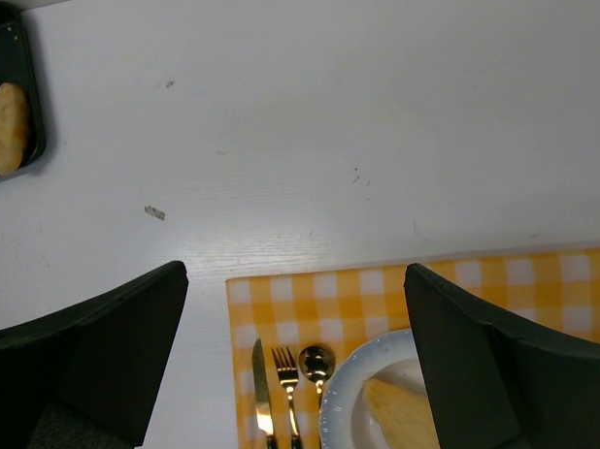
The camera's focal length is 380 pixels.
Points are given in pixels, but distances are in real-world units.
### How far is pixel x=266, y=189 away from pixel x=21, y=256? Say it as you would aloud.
Thirty-six centimetres.

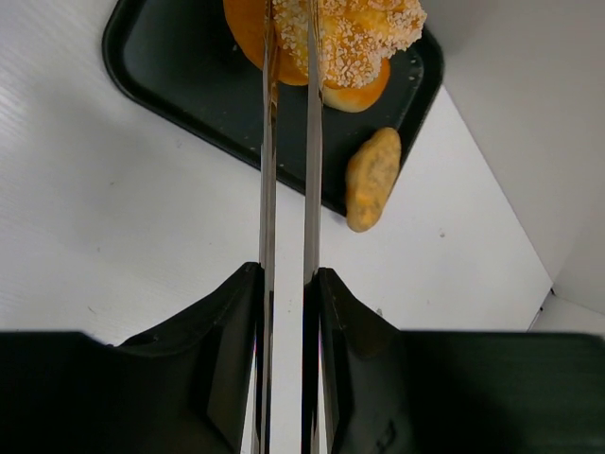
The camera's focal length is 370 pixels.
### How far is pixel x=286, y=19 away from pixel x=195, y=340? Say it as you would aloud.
Nineteen centimetres.

